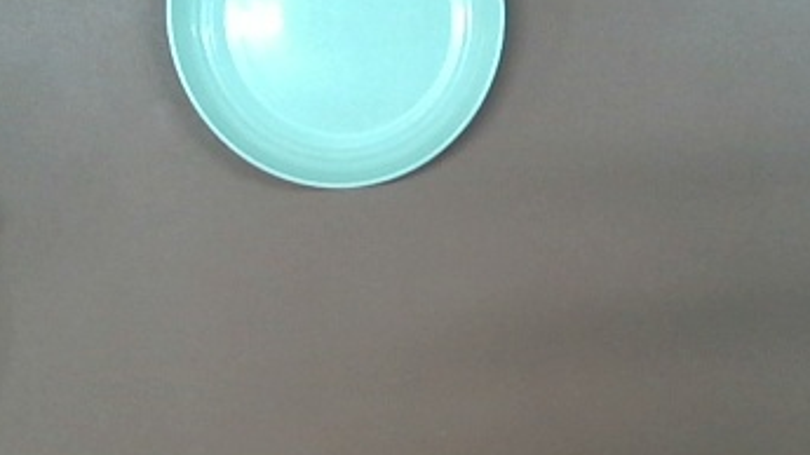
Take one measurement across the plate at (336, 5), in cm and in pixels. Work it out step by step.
Physical span ≈ 19.8 cm
Opposite edges: (167, 11), (503, 11)
Span in the image = 503 − 167 = 336 px
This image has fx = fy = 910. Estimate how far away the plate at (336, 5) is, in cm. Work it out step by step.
Depth = focal length × physical span / span in the image = 910 × 19.8 / 336 = 53.6 cm
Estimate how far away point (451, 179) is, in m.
0.586
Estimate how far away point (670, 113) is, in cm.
58.1
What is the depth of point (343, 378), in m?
0.618
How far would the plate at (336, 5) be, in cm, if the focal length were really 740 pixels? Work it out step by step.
Depth = focal length × physical span / span in the image = 740 × 19.8 / 336 = 43.6 cm
